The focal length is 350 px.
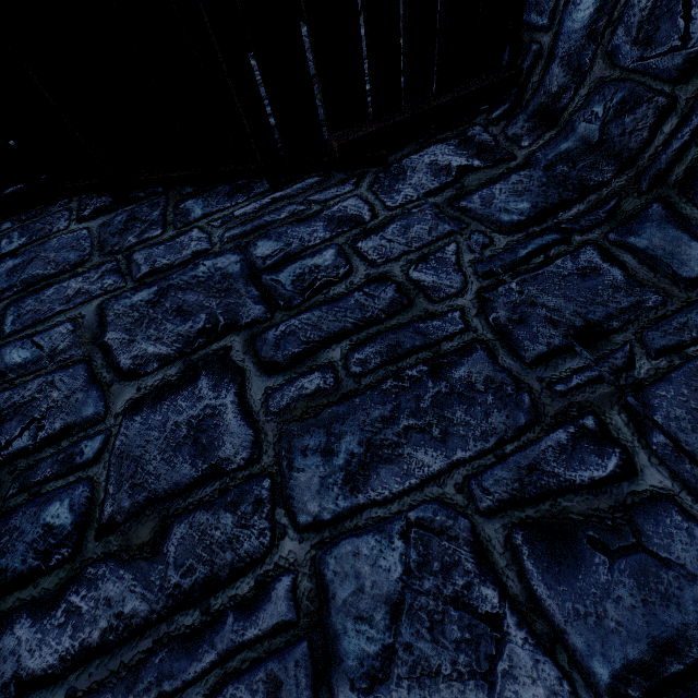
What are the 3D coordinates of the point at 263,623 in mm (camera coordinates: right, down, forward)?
(-333, 1066, 1356)

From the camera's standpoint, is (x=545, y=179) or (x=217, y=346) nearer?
(x=217, y=346)

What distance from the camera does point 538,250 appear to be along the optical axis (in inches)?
83.4

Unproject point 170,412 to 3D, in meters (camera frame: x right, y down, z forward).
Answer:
(-0.98, 0.35, 1.92)

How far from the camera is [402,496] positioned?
59.7 inches

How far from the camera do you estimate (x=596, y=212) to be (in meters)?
2.21

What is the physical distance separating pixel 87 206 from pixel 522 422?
3955 mm

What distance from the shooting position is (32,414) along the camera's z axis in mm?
2061

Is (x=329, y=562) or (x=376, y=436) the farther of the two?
(x=376, y=436)

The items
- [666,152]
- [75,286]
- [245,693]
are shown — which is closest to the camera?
[245,693]

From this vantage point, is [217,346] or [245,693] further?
[217,346]

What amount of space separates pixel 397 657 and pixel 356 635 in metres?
0.16

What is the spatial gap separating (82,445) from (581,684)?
2.41 metres

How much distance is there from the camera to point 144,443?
1.85 meters

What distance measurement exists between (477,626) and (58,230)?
4.08 metres

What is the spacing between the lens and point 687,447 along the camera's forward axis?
1.45 metres

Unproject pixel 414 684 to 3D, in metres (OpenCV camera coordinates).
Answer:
(0.23, 1.15, 1.20)

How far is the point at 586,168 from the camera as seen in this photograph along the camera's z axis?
235 centimetres

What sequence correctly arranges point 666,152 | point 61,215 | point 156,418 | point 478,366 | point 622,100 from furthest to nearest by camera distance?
point 61,215
point 622,100
point 666,152
point 156,418
point 478,366

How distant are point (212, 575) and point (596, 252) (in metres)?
2.59

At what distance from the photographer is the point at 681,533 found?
1.30 meters

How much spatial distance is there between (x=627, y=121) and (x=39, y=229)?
464 centimetres

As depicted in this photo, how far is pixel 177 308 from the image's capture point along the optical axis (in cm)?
234
